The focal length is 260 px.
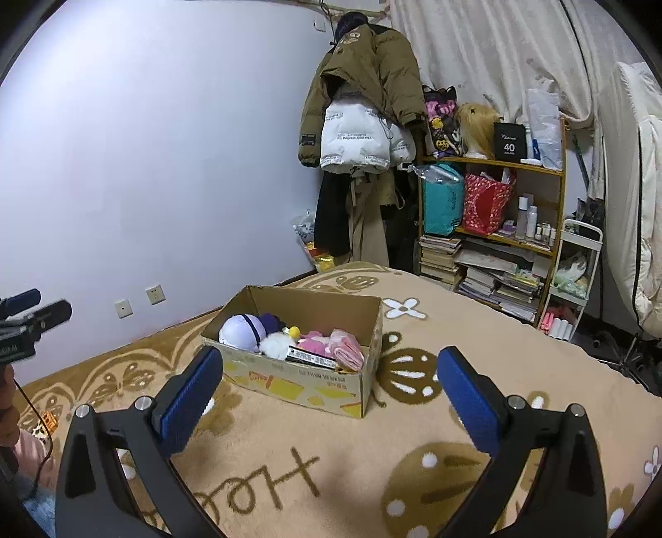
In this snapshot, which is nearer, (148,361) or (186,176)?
(148,361)

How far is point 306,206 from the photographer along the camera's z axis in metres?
1.470

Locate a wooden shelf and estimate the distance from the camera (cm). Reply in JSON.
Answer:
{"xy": [507, 240], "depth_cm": 88.2}

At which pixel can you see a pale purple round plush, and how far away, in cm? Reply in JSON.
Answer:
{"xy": [242, 331], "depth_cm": 35.5}

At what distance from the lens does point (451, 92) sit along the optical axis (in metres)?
0.832

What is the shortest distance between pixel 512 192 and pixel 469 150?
266mm

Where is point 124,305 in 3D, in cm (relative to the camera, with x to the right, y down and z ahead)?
(-105.9, 16.1, 99.2)

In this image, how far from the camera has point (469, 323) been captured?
0.466 m

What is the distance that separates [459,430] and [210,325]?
0.395 meters

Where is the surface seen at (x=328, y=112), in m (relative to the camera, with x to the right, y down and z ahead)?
(-0.006, -0.695, 0.941)

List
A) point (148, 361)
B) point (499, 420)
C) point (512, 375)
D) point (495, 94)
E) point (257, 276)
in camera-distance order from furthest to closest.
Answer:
point (257, 276) → point (495, 94) → point (148, 361) → point (512, 375) → point (499, 420)

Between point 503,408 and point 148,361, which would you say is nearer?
point 503,408

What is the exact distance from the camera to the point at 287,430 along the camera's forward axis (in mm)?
305

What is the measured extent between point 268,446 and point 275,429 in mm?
30

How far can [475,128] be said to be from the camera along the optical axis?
0.832 metres

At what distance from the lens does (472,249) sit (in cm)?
108.6

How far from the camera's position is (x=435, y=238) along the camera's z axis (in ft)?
3.734

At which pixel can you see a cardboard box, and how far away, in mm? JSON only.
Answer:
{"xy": [298, 383], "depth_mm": 304}

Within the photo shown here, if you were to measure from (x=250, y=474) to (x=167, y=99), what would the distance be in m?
1.417

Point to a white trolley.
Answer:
[573,273]

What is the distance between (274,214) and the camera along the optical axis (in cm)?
137.3
